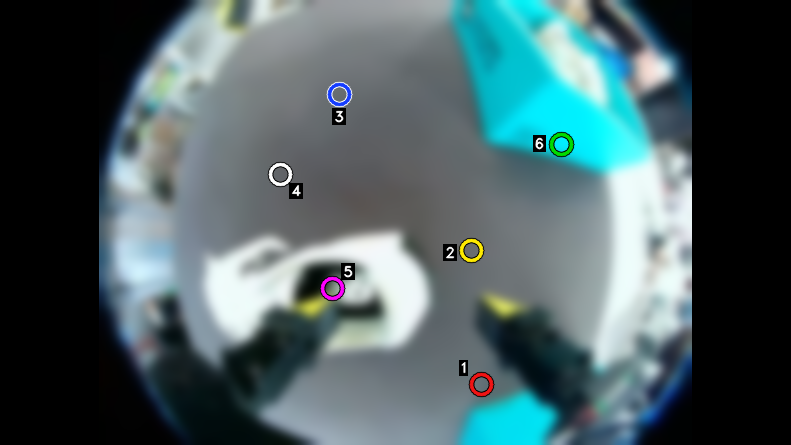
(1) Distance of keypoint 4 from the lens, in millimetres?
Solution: It's 202 millimeters away.
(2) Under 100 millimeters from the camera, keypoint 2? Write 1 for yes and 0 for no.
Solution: 0
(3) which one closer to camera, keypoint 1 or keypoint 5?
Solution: The nearer one is keypoint 5.
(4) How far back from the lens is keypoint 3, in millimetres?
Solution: About 209 millimeters.
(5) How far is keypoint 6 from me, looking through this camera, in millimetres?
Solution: Depth: 179 millimeters.
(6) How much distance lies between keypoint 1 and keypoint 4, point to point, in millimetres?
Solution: My estimate is 408 millimeters.
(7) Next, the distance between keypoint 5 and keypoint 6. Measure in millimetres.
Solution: That's roughly 317 millimeters.
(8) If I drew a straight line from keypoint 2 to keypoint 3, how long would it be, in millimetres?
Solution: 267 millimeters or so.
